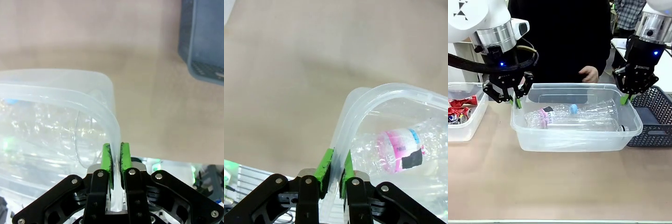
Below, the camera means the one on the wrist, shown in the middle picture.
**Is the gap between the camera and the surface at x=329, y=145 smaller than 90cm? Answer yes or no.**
yes

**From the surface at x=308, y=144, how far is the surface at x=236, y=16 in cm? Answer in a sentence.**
They're about 31.7cm apart.

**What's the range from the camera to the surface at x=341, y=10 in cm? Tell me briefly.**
About 34.0cm from the camera.

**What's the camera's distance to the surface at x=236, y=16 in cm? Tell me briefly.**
30.9cm, roughly.

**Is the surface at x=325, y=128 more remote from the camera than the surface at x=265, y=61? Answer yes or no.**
yes

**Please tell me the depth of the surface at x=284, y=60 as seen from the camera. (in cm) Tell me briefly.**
Roughly 35.2cm from the viewpoint.

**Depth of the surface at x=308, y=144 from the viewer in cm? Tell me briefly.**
Somewhere near 41.2cm.

